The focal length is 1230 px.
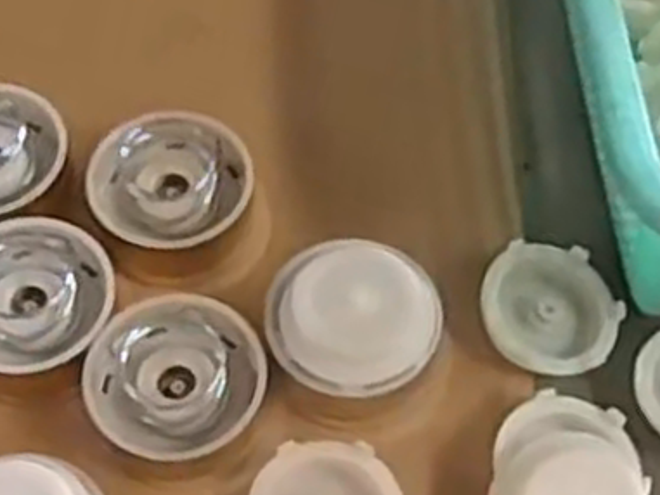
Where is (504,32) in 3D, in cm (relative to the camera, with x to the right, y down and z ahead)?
(8.4, -10.3, 59.4)

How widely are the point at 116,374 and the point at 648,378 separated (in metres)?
0.21

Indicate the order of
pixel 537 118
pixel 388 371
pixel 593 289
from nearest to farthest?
pixel 388 371 < pixel 593 289 < pixel 537 118

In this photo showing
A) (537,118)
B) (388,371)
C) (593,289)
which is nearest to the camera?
(388,371)

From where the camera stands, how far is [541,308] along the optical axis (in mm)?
504

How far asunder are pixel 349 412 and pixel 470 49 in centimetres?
19.5

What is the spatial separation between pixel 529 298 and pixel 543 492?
91 mm

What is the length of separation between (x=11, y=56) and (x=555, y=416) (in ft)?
0.98

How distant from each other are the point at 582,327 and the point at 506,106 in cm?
12.4

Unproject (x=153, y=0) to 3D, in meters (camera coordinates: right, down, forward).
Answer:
(-0.085, -0.119, 0.599)

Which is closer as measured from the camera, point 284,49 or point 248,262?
point 248,262

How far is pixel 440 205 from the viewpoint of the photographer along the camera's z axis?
540mm

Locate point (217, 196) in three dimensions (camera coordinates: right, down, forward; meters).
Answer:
(-0.047, -0.021, 0.511)

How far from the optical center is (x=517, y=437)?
0.47 meters

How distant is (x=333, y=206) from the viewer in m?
0.54

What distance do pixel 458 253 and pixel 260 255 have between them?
0.276ft

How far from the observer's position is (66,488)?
1.376 ft

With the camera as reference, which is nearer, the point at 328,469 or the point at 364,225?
the point at 328,469

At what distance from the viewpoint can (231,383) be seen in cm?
46.5

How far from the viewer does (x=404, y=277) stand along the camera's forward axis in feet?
1.50

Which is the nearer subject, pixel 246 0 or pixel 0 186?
pixel 0 186

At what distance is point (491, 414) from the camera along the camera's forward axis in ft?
1.60

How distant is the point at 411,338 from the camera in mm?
458
